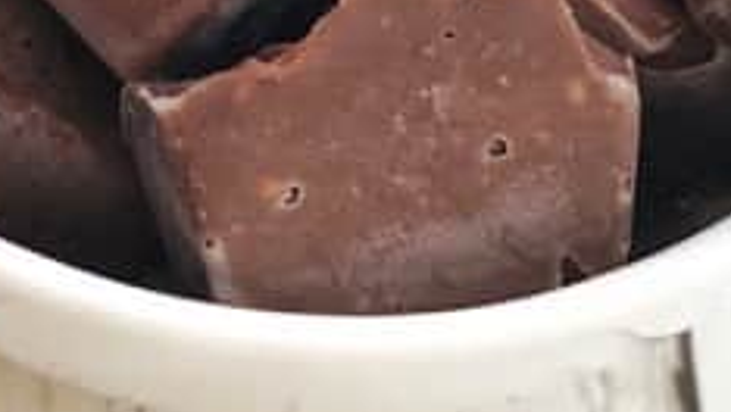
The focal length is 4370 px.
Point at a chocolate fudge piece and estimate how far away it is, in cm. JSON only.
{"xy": [401, 148], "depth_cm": 36.0}
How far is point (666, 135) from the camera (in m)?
0.38
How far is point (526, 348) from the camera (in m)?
0.35
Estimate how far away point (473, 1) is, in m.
0.36
